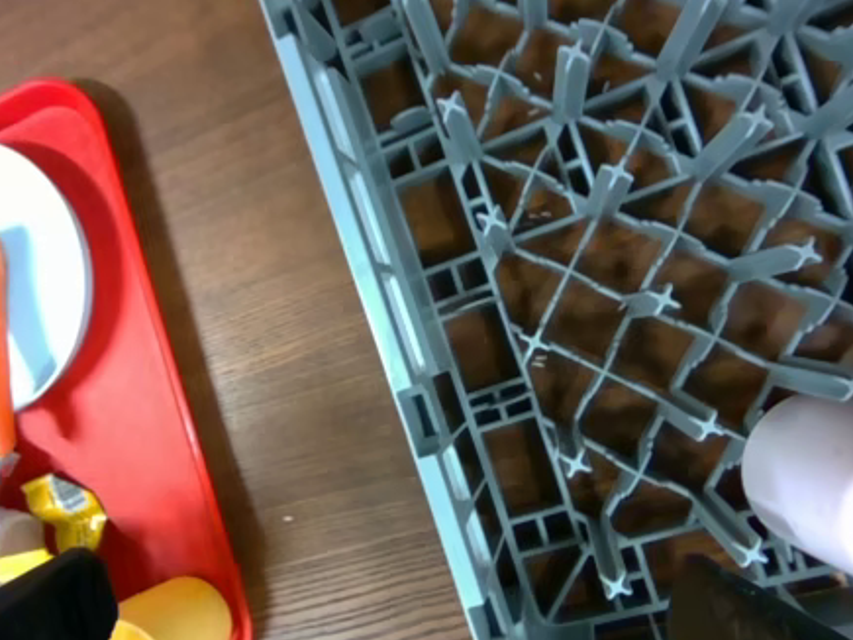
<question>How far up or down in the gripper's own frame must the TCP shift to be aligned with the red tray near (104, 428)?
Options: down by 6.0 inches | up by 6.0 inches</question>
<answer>down by 6.0 inches</answer>
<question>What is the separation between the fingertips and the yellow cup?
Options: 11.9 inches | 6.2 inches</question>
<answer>11.9 inches</answer>
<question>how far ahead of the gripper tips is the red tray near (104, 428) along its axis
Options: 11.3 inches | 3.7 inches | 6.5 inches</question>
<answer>11.3 inches</answer>
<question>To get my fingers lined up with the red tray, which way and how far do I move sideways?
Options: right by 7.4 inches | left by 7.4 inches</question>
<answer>left by 7.4 inches</answer>
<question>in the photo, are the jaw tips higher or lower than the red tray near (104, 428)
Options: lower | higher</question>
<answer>lower</answer>
